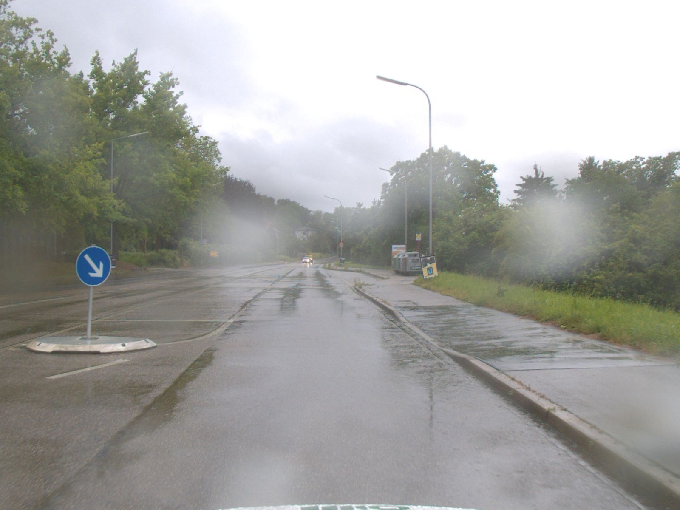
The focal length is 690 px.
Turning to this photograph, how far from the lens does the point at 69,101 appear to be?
29.1 metres

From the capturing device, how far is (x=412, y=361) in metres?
9.64

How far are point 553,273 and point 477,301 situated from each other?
1217 cm

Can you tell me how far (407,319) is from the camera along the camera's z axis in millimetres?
15411

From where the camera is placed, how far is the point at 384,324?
48.9 ft

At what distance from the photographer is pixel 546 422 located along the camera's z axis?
643 cm

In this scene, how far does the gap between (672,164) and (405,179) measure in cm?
2573

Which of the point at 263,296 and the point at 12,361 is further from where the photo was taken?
the point at 263,296

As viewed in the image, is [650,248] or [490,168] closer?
[650,248]

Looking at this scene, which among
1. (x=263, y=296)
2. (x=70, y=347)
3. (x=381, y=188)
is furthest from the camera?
(x=381, y=188)

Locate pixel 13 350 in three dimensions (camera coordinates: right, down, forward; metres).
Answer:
(-4.86, 1.35, 10.07)

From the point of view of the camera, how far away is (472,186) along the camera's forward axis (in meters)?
69.2

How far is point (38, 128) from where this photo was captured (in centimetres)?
3564

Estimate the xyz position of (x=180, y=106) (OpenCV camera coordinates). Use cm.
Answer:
(-1197, -1065, 5107)

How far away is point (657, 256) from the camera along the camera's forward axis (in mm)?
26666

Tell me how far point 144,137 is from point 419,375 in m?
44.0

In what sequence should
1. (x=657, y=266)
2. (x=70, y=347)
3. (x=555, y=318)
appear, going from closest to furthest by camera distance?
(x=70, y=347) < (x=555, y=318) < (x=657, y=266)

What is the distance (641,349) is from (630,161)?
6365cm

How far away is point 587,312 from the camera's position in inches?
479

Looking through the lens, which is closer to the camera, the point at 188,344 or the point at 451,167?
the point at 188,344

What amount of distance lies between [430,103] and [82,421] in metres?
26.2

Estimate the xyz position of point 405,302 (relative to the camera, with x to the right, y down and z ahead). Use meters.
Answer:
(1.79, 1.24, 18.96)

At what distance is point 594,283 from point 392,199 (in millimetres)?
45235
